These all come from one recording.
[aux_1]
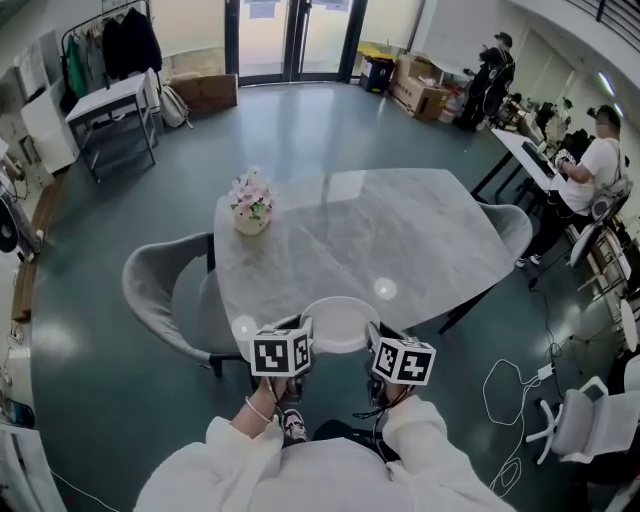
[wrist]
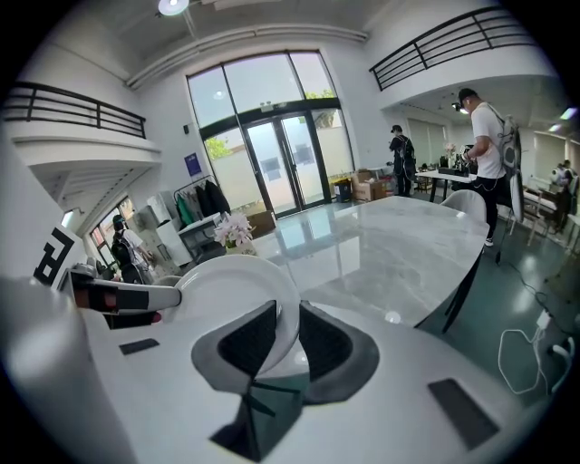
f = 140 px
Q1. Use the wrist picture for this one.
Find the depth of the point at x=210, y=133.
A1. It's about 2.39m away.

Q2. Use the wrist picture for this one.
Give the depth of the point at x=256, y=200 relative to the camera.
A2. Somewhere near 3.18m.

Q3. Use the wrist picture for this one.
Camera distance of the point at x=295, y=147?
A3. It's 2.91m away.

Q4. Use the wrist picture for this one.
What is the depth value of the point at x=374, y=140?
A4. Maybe 2.81m.

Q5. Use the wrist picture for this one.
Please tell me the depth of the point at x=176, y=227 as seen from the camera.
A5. Roughly 2.36m from the viewpoint.

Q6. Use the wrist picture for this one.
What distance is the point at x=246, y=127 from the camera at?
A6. Somewhere near 2.55m.

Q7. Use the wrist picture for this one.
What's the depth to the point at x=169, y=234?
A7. Depth: 2.31m.

